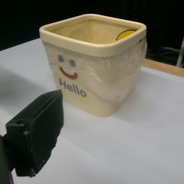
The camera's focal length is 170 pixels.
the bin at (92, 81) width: 175 mm
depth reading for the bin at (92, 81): 275 mm
